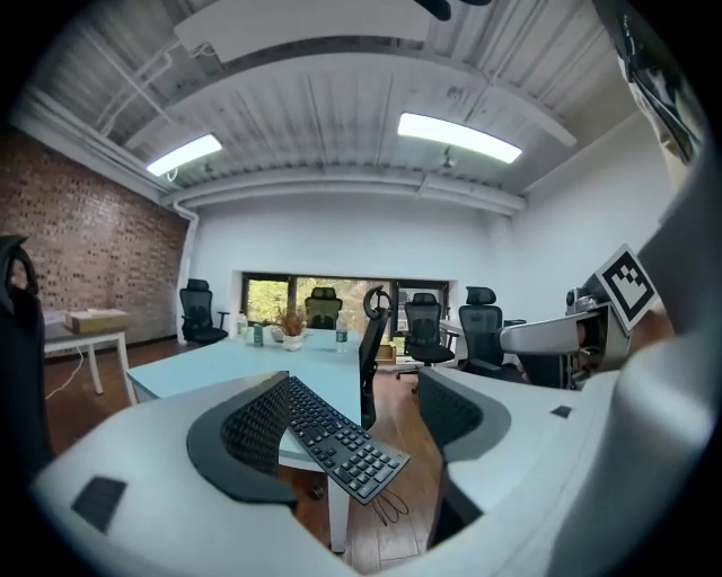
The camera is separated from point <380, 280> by 278 cm.
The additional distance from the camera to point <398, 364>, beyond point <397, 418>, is 106 cm.
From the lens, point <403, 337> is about 267 cm away.
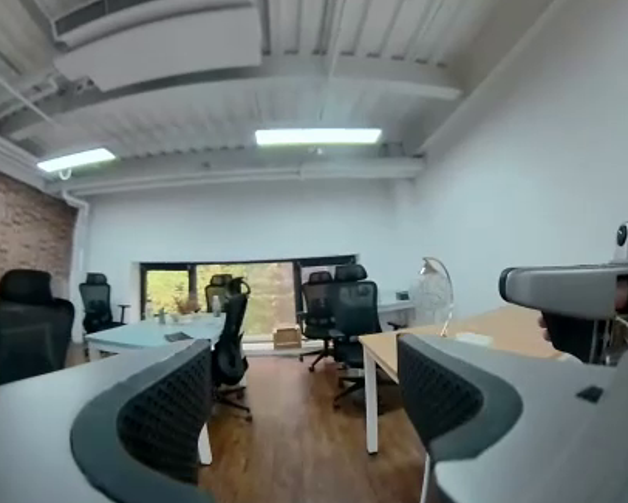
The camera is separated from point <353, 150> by 332 cm.
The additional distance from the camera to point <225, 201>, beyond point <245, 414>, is 176 cm.
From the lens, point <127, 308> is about 315 cm away.
